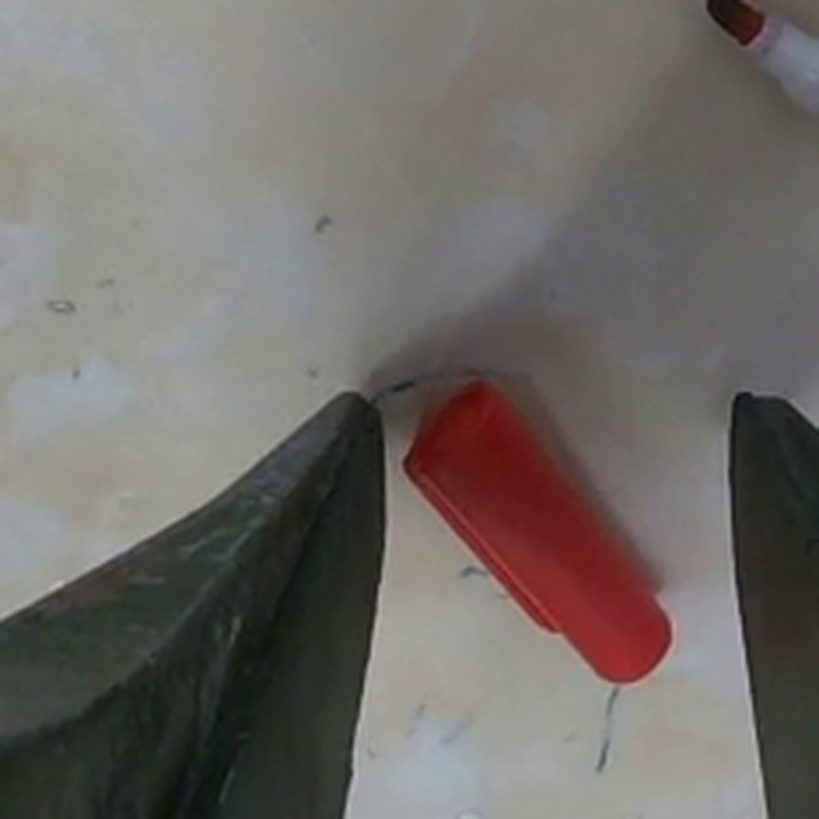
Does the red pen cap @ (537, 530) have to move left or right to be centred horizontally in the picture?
left
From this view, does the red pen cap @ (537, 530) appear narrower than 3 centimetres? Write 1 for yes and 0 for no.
1
